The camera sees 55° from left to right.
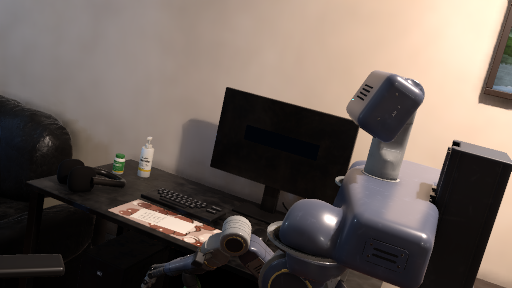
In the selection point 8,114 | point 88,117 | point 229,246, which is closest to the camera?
point 229,246

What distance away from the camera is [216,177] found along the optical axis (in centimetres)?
211.7

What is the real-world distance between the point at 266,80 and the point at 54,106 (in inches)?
44.68

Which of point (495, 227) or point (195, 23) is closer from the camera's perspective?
point (495, 227)

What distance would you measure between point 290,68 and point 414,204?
1.274 meters

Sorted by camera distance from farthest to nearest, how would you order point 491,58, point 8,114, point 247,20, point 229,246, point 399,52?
point 8,114, point 247,20, point 399,52, point 491,58, point 229,246

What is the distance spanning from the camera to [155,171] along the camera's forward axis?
216.2 cm

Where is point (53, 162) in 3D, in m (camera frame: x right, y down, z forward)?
(-0.912, 0.083, 2.205)

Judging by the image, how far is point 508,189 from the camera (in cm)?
168.2

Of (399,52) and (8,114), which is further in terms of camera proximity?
(8,114)

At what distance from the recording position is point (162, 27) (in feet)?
7.028

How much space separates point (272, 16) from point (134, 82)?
718mm

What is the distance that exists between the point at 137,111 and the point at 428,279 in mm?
1702

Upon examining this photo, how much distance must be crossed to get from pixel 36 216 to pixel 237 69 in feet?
3.105

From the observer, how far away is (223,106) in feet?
6.307

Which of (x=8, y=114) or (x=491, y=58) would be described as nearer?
(x=491, y=58)

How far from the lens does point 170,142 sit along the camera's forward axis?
86.15 inches

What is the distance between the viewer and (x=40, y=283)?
6.906 feet

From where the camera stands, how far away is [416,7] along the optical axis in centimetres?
173.5

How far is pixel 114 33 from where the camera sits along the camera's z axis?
224.3 cm

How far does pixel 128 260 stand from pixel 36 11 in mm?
1391

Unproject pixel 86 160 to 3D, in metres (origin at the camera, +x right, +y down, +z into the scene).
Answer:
(-0.826, 0.080, 2.384)

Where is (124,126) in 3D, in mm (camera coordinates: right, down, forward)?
(-611, -81, 2276)
